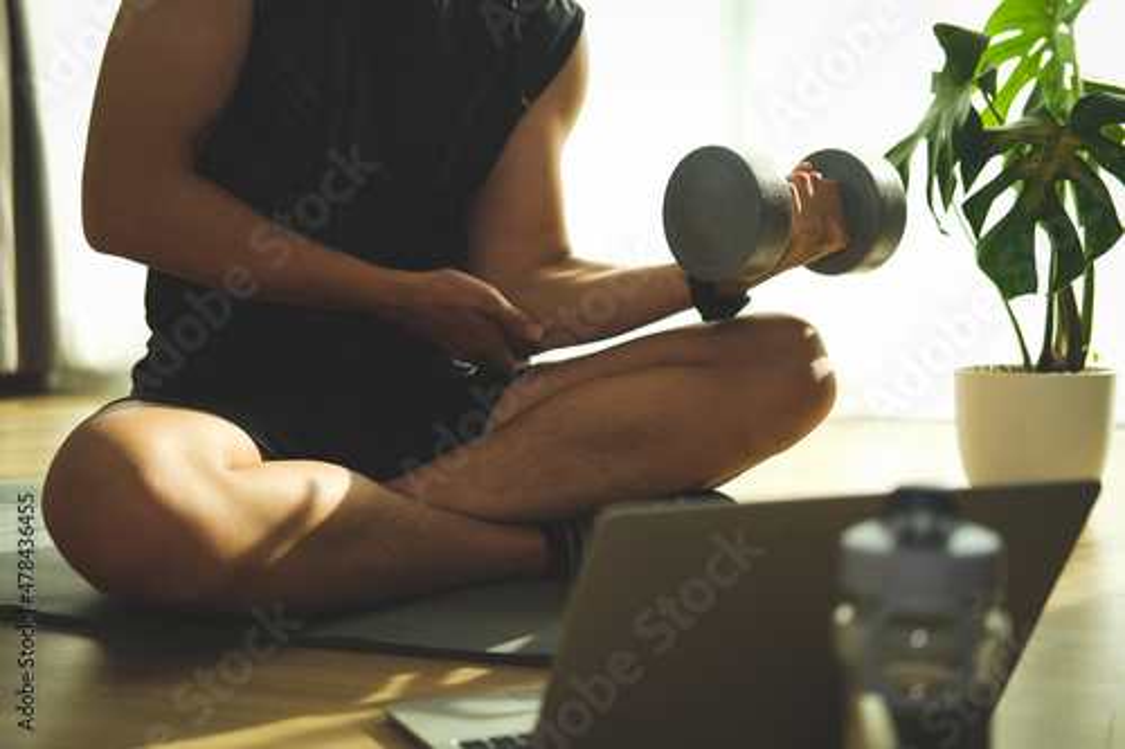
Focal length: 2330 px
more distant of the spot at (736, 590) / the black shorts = the black shorts
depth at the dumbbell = 1.94 metres
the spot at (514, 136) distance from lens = 2.29 metres
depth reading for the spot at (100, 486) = 1.92 metres
